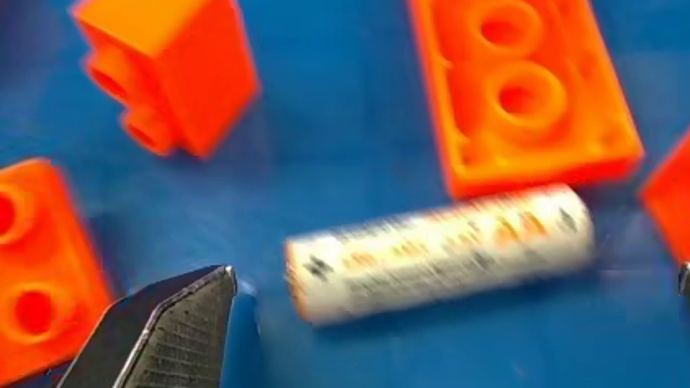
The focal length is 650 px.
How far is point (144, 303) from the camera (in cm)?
8.1
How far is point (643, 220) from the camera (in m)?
0.118
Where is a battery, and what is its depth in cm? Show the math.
Location: (507, 239)
Opposite edges: (290, 285), (591, 224)
Size in pixels = √((591 - 290)² + (285 - 224)²) = 307 px
Real size ≈ 5.1 cm
Depth = focal length · real size / size in pixels = 650 · 5.1 / 307 = 10.8 cm
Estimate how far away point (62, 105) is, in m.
0.130
